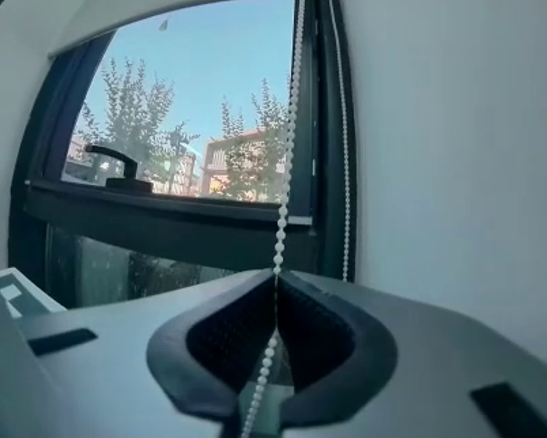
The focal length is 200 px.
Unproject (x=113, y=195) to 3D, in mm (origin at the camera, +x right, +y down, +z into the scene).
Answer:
(-275, -29, 305)

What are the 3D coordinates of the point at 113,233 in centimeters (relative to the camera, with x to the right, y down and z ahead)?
(-27.7, 3.6, 31.6)

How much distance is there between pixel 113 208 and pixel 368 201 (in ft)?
1.290

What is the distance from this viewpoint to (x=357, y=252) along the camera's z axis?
23.3cm

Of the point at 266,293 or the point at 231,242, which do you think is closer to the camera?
the point at 266,293

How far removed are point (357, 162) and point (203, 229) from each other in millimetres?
229

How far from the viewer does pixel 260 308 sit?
0.098 metres

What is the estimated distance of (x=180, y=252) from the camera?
0.302 m

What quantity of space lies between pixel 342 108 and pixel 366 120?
46 millimetres

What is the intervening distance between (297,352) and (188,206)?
0.248 meters

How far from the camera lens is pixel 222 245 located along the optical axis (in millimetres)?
296

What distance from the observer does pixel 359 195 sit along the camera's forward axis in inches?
8.93

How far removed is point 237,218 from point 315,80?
0.241 m

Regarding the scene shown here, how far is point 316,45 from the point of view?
0.266 m

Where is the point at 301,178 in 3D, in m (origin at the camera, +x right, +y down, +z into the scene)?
(0.038, -0.053, 0.270)

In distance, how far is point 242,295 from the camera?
8.6 centimetres

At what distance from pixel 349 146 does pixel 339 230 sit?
102 millimetres

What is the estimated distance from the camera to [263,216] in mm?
276

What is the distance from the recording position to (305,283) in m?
0.095
